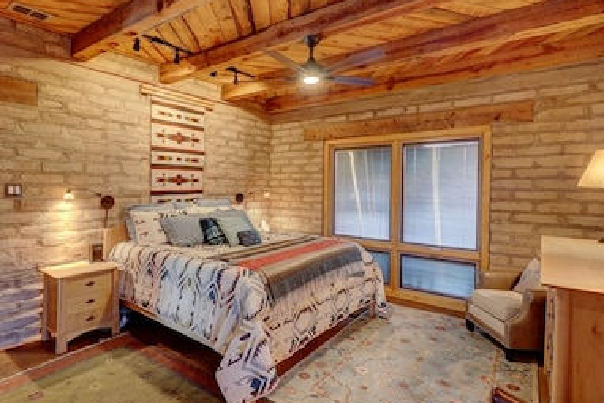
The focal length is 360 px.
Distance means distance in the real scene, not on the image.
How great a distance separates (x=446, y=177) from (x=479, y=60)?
4.09 ft

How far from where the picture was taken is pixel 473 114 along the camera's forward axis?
13.0 feet

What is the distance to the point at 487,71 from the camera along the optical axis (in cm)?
387

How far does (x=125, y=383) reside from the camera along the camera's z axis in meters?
2.41

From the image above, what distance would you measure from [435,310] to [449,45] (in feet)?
8.94

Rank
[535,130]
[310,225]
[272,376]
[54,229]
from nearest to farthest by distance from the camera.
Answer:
[272,376], [54,229], [535,130], [310,225]

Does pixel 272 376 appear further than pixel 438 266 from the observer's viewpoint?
No

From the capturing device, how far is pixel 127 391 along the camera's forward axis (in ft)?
7.63

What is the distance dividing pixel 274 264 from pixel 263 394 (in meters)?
0.90

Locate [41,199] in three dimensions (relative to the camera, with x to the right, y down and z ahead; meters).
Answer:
(-2.31, -0.02, 2.96)

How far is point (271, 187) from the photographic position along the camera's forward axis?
5.51 m

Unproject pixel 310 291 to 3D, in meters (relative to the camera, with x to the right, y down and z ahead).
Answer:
(0.04, 0.71, 2.94)

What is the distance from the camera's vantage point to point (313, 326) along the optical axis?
9.65 feet

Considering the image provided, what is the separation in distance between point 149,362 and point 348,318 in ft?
6.28

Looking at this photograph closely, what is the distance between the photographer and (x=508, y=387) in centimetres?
268

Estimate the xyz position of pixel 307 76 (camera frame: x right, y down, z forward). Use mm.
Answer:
(15, -1026, 2967)

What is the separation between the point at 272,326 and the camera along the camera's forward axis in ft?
8.24

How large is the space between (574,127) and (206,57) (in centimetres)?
346

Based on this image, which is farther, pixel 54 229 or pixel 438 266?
pixel 438 266

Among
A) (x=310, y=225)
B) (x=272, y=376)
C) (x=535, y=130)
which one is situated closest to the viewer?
(x=272, y=376)

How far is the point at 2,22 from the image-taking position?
266cm

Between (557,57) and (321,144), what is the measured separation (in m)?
2.59

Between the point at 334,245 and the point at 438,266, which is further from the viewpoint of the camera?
the point at 438,266
